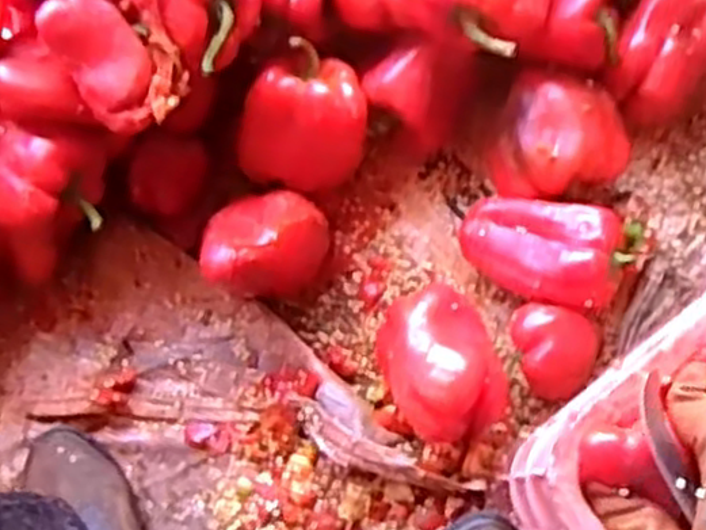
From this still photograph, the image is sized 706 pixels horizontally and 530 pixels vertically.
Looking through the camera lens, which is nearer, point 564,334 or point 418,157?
point 564,334

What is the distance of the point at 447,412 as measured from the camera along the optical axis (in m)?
0.70

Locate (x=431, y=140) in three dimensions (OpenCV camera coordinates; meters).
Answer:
(0.068, -0.110, 0.837)

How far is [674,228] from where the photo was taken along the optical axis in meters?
0.82

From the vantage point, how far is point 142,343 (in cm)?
80.4

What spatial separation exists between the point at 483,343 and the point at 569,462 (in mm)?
246

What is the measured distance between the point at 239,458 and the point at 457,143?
0.33 meters

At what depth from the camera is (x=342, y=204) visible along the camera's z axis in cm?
83.3

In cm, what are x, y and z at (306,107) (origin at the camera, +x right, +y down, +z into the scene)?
(-3.7, -12.4, 74.7)

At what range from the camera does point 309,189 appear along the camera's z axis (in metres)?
0.80

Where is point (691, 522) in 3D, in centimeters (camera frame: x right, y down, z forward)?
(15.5, 11.8, 44.8)

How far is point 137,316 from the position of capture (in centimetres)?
80.8

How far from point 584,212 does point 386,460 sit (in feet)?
0.80

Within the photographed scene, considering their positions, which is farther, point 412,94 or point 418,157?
point 418,157

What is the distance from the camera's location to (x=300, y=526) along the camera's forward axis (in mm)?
767

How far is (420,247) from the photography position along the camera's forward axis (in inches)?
32.60

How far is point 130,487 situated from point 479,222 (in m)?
0.36

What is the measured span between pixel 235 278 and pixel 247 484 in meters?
0.18

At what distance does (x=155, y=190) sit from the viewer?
2.644 ft

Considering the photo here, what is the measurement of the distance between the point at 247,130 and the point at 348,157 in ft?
0.28

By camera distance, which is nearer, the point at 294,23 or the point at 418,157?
the point at 294,23
